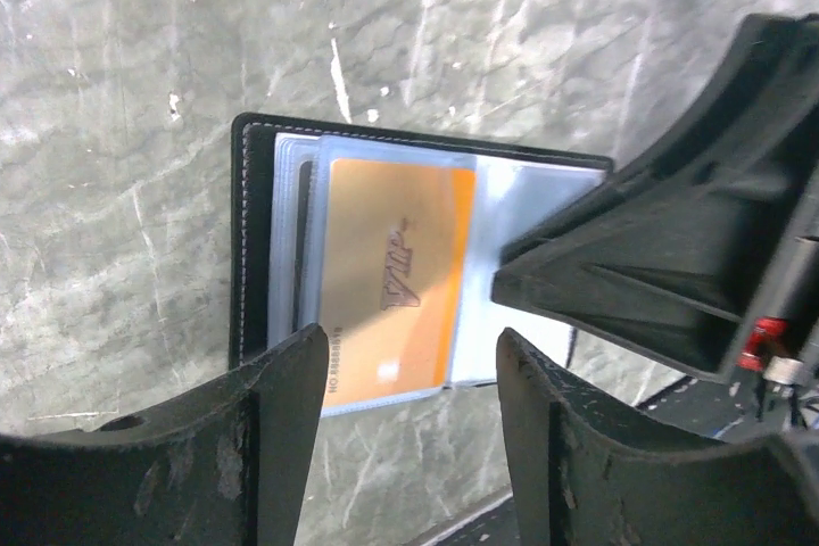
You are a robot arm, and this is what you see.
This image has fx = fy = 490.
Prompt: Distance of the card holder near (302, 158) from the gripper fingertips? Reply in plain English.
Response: Around 2.5 inches to the card holder near (302, 158).

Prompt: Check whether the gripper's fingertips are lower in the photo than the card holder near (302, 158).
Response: Yes.

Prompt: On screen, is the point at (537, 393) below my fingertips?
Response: Yes.

